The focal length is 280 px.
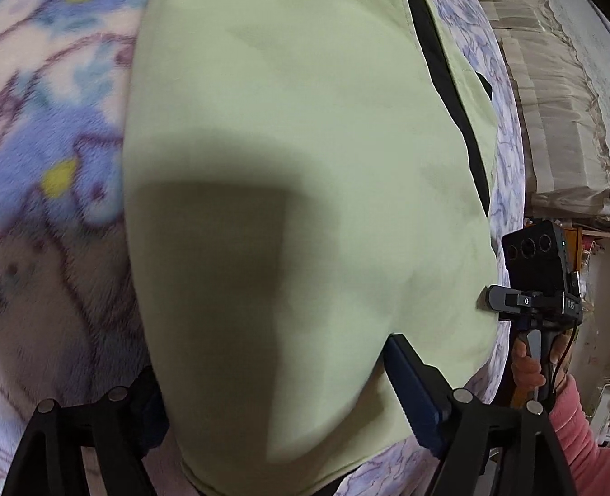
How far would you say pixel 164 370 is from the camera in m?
0.07

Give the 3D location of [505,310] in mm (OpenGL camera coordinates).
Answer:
(154, -44, -169)

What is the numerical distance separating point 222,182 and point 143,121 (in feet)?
0.10

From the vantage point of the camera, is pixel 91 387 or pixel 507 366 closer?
pixel 91 387

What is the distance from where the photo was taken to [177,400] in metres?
0.07

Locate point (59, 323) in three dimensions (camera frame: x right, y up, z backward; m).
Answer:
(-0.086, -0.025, -0.067)

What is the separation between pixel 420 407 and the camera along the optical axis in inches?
2.97

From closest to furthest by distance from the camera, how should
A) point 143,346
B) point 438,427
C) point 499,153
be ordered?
1. point 438,427
2. point 143,346
3. point 499,153

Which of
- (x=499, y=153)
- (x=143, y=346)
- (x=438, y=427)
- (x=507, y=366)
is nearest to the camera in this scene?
(x=438, y=427)

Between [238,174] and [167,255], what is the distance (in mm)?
29

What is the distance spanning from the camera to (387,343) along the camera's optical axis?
11.1 cm

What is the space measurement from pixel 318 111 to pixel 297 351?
3.21 inches

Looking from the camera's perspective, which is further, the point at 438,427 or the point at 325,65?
the point at 325,65

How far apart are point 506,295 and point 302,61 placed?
0.20 metres

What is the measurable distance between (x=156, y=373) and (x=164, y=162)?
2.50 inches

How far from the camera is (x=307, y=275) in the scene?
8.4 cm

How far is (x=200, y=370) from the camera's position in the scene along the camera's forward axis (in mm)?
71

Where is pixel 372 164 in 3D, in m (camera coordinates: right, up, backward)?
(0.027, 0.033, -0.104)

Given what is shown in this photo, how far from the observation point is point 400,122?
4.76 inches

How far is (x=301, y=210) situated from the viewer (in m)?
0.08

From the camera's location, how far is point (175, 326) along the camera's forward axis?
0.07 meters

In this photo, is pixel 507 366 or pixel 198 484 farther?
pixel 507 366
